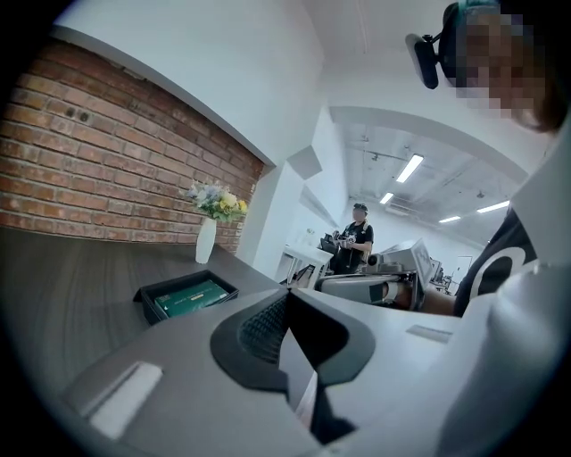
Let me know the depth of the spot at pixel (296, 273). 2.539 metres.
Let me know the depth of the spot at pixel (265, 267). 1.103 metres.
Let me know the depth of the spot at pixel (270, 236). 1.021 metres.
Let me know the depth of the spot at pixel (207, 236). 0.515 metres.
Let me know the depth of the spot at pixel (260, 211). 0.925 metres.
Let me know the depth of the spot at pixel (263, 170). 0.938 metres.
